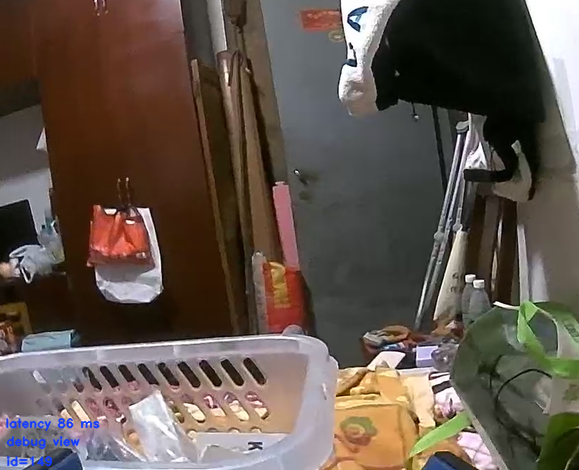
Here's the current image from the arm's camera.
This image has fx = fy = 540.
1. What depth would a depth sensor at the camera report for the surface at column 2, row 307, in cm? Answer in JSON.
{"result_cm": 258}
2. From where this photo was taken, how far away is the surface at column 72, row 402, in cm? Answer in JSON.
{"result_cm": 39}
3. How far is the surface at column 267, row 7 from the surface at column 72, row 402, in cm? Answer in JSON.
{"result_cm": 260}
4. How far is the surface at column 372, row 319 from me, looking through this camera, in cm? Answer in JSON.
{"result_cm": 269}
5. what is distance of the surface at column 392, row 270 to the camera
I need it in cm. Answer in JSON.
{"result_cm": 267}
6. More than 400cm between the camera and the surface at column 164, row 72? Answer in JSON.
{"result": false}
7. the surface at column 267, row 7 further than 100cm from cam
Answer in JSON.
{"result": true}
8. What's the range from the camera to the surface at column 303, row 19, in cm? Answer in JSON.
{"result_cm": 260}
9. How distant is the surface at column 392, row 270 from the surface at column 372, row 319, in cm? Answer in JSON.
{"result_cm": 27}
